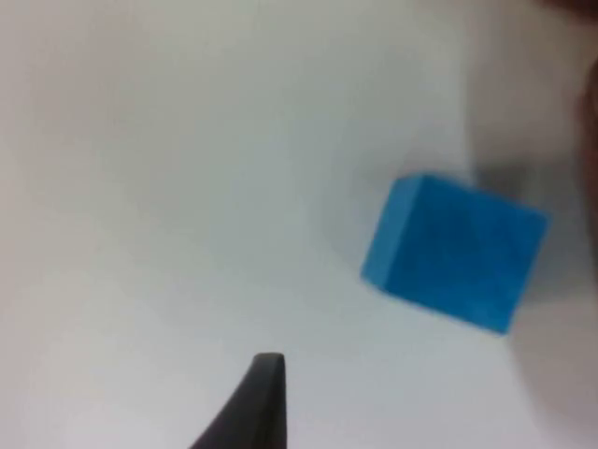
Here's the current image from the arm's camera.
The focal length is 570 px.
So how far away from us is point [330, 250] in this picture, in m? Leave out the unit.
0.254
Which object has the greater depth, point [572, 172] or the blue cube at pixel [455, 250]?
point [572, 172]
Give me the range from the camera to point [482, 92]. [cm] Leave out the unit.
25.6
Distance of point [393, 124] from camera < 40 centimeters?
Yes
